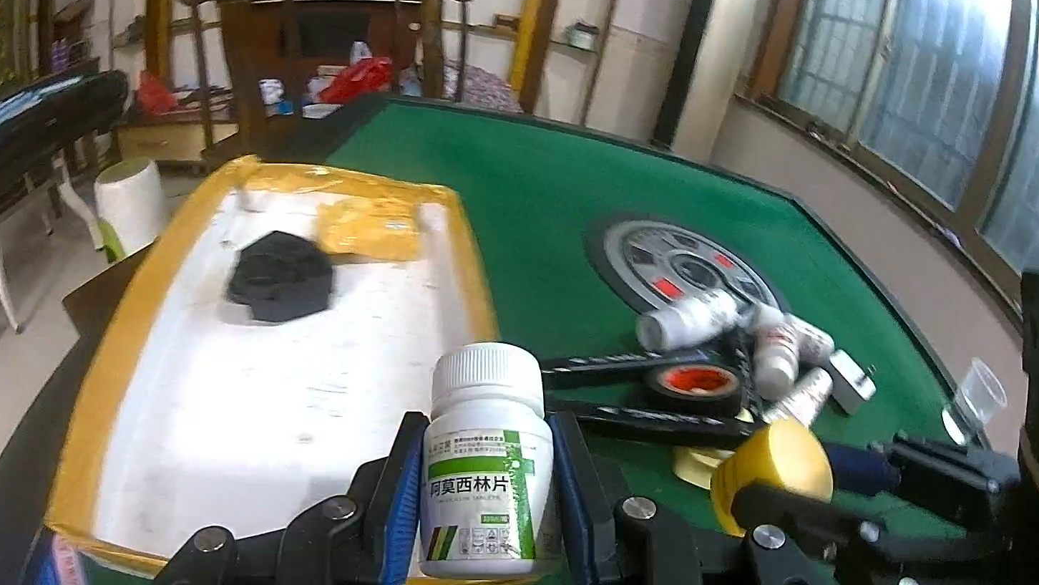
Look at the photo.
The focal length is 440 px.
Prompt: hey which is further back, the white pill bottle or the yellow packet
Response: Of the white pill bottle and the yellow packet, the camera is farther from the yellow packet.

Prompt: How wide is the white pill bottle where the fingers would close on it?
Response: In reality, the white pill bottle is 3.0 cm wide.

